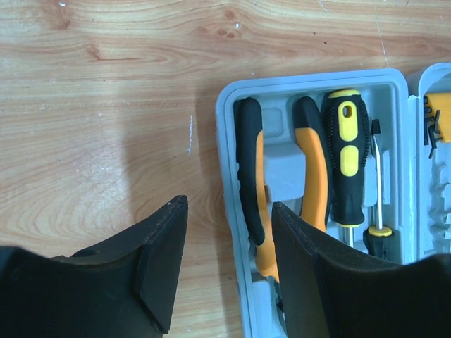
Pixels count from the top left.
Check whether the end effector's approach axis comes within 0.05 meters of the yellow-and-black screwdriver at (347,166). Return a boolean. false
Need the left-right offset of the thin screwdriver at (377,179) wrt the fingertips. right: 0.095 meters
Please report the distance between the lens and the yellow-and-black screwdriver at (347,166). 0.159 meters
